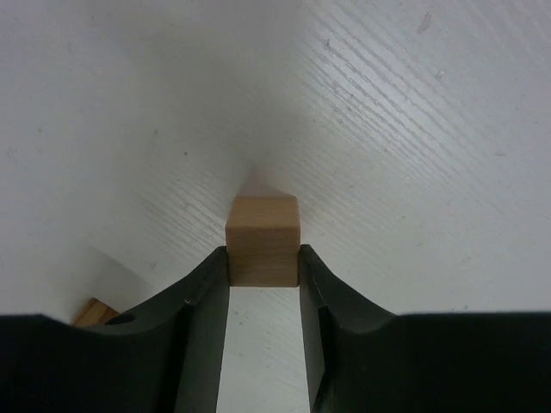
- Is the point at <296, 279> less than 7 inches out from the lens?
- Yes.
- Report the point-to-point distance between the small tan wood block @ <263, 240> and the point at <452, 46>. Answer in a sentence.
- The point at <452, 46> lies at a distance from the small tan wood block @ <263, 240> of about 4.2 inches.
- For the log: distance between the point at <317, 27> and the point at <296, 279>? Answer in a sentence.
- Between the point at <317, 27> and the point at <296, 279>, the distance is 3.9 inches.
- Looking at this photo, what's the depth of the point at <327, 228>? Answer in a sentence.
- In camera coordinates, the point at <327, 228> has a depth of 6.5 inches.
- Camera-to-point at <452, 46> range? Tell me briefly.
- The depth of the point at <452, 46> is 5.2 inches.
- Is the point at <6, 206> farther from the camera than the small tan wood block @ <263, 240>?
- Yes.
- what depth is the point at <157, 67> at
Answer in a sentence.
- Relative to the camera, the point at <157, 67> sits at a depth of 5.4 inches.
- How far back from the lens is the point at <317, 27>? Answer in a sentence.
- The z-distance from the camera to the point at <317, 27> is 5.1 inches.
